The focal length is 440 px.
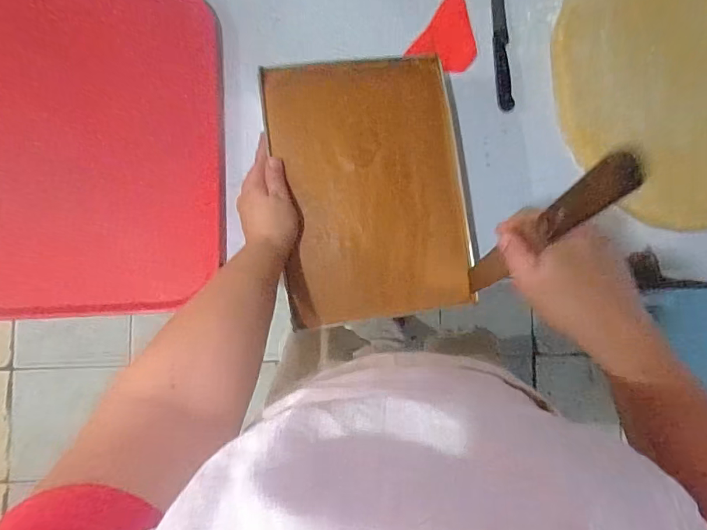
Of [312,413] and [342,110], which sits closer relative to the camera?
[312,413]

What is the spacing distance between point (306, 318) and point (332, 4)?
1.562 feet

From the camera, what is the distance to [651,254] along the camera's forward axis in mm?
686

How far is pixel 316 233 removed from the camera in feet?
1.782

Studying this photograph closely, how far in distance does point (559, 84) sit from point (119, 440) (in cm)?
70.7

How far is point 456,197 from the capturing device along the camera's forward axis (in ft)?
1.854

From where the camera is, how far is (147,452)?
287mm

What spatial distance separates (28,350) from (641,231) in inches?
61.25

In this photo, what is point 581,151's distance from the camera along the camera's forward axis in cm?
65.9

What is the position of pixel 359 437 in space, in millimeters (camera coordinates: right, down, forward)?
(3, 82, 209)

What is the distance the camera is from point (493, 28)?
0.669 m

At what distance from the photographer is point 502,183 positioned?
0.656 m

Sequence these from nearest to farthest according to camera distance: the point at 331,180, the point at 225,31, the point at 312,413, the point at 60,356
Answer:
the point at 312,413
the point at 331,180
the point at 225,31
the point at 60,356

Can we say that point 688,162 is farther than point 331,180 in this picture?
Yes

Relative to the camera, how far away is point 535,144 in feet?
2.178

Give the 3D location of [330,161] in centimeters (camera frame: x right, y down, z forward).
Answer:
(-2.7, -12.9, 54.6)

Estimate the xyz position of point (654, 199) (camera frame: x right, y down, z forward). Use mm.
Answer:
(478, -104, 670)

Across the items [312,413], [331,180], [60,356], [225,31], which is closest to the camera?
[312,413]

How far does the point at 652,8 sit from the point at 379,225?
0.552 m

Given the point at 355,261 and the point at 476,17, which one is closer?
the point at 355,261

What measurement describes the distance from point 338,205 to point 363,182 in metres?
0.043

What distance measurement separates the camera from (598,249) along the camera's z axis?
32.7 centimetres

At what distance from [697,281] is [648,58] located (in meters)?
0.363
